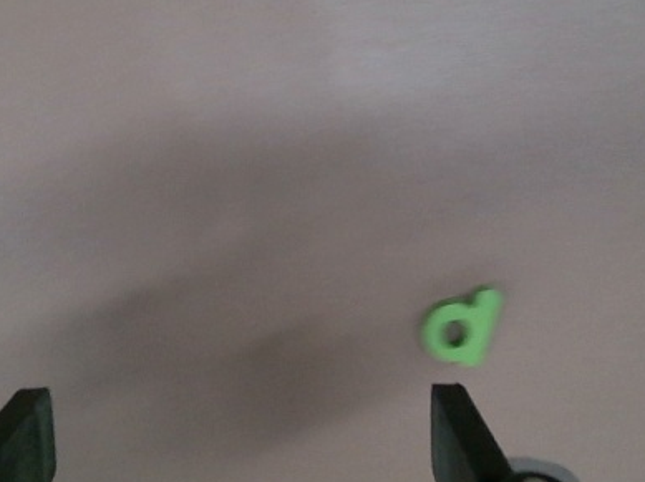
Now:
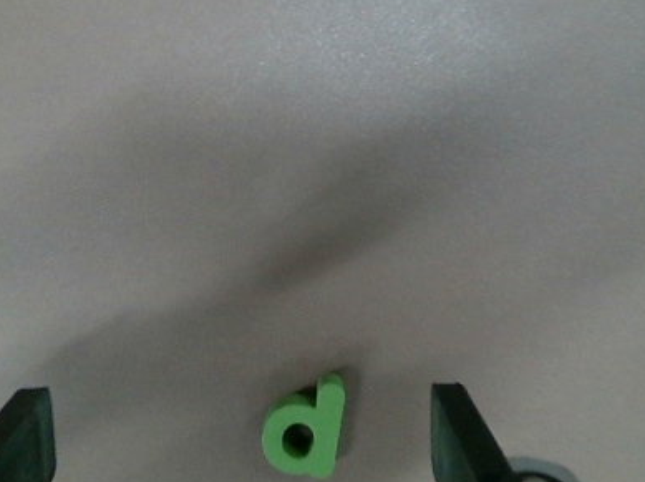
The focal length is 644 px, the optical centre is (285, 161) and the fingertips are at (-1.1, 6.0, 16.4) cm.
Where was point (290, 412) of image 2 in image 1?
[451, 310]
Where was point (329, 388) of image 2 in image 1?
[485, 293]
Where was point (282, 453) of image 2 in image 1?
[440, 342]
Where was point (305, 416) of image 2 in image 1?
[465, 313]
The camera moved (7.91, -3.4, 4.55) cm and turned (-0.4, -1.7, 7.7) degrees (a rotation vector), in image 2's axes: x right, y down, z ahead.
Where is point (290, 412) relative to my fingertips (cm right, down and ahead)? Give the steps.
Same point in image 1: (451, 310)
Lens distortion: small
With the camera's turn undone = (451, 310) rotated by (0.4, 1.7, -7.7) degrees = (490, 282)
Disparity in x = 490 - 290 = 200 px
Pixels from centre = 490 - 285 = 205 px
Depth = (focal length · move right - pixels from centre · move ahead) / disparity = (644 · 7.91 - 205 · 4.55) / 200 = (5094.04 - 932.75) / 200 = 4161.29 / 200 = 20.8 cm
Right of the camera = (x - centre x) · depth / focal length = (290 - 285) · 20.8 / 644 = 0.2 cm
Down from the camera = (y - centre y) · depth / focal length = (412 - 161) · 20.8 / 644 = 8.1 cm
From the fingertips = (right, down, depth) - fingertips = (0.2, 8.1, 20.8) - (-1.1, 6.0, 16.4) = (1.3, 2.1, 4.4) cm
Between the fingers? no
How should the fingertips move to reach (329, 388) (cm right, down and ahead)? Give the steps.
Same point in image 1: (485, 293)
Lens distortion: small
With the camera's turn undone = (485, 293) rotated by (0.4, 1.7, -7.7) degrees = (522, 260)
Disparity in x = 522 - 329 = 193 px
Pixels from centre = 522 - 285 = 237 px
Depth = (focal length · move right - pixels from centre · move ahead) / disparity = (644 · 7.91 - 237 · 4.55) / 193 = (5094.04 - 1078.35) / 193 = 4015.69 / 193 = 20.8 cm
Right of the camera = (x - centre x) · depth / focal length = (329 - 285) · 20.8 / 644 = 1.4 cm
Down from the camera = (y - centre y) · depth / focal length = (388 - 161) · 20.8 / 644 = 7.3 cm
From the fingertips = (right, down, depth) - fingertips = (1.4, 7.3, 20.8) - (-1.1, 6.0, 16.4) = (2.5, 1.3, 4.4) cm
Between the fingers? no
